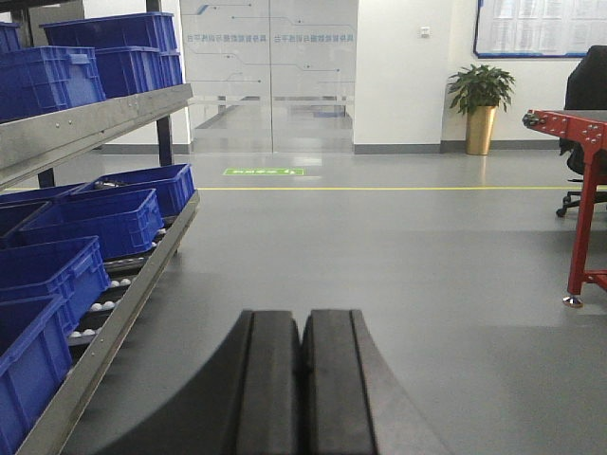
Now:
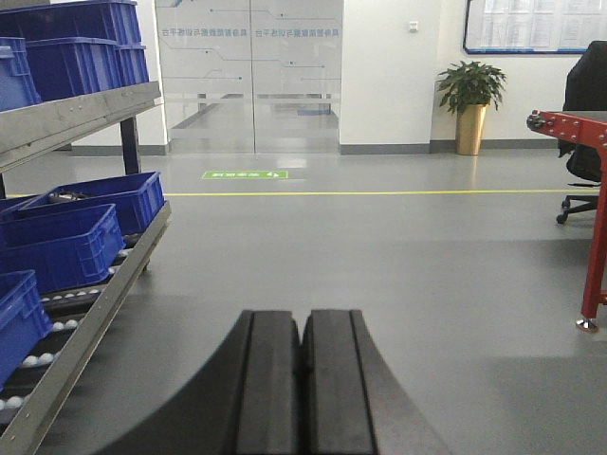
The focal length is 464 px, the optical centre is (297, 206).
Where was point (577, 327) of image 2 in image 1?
[563, 303]
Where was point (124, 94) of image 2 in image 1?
[166, 94]
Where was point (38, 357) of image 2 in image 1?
[102, 304]
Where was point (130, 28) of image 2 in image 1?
[168, 37]
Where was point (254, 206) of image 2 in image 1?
[272, 199]
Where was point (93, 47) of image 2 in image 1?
[143, 54]
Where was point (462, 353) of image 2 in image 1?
[457, 322]
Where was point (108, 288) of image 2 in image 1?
[153, 257]
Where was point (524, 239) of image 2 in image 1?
[524, 230]
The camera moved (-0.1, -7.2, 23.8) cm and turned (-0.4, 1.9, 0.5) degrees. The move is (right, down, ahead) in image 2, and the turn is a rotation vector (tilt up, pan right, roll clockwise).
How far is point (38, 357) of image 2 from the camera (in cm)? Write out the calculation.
Match in image 1: (102, 304)
Lens distortion: small
Without the rotation = (102, 304) rotated by (0.4, -1.9, -0.5) degrees = (85, 304)
Disparity in y = 304 - 357 = -53 px
Pixels from centre = 304 - 206 = 98 px
Depth = (focal length * move down - pixels from centre * move ahead) / disparity = (464 * (-7.2) - 98 * 23.8) / (-53) = (-3340.8 - 2332.4) / (-53) = -5673.2 / (-53) = 107.0 cm
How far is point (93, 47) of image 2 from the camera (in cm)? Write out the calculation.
Match in image 1: (143, 54)
Lens distortion: small
Without the rotation = (143, 54) rotated by (0.4, -1.9, -0.5) degrees = (124, 50)
Disparity in x = 124 - 93 = 31 px
Pixels from centre = 124 - 297 = -173 px
Depth = (focal length * move right - pixels from centre * move ahead) / disparity = (464 * (-0.1) - (-173) * 23.8) / 31 = (-46.4 - (-4117.4)) / 31 = 4071 / 31 = 131.3 cm
